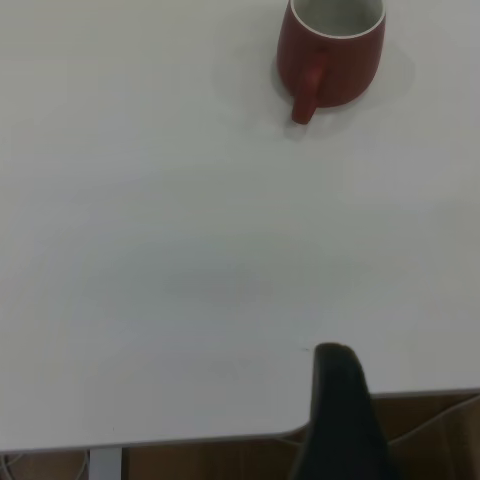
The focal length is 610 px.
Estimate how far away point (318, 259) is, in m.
0.506
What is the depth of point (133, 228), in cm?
51.8
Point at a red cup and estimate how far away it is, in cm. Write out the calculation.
Pixel: (331, 39)
Edge pixels: (277, 62), (378, 62)
Size in pixels = 378 - 277 = 101 px
True size ≈ 9.0 cm
Distance from the camera = focal length × true size / size in pixels = 610 × 9.0 / 101 = 54.4 cm
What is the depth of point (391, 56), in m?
0.596
